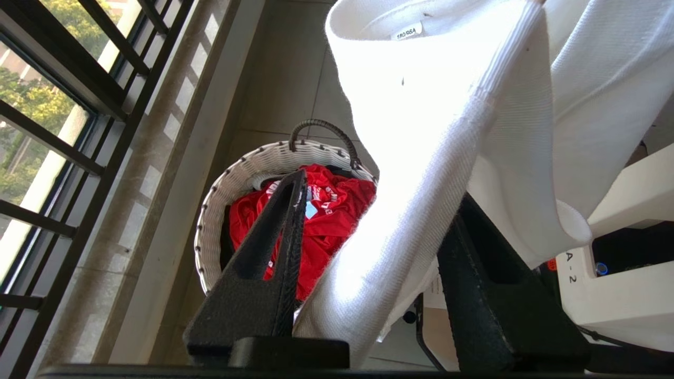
Point [325, 57] sits 125 centimeters from the camera.
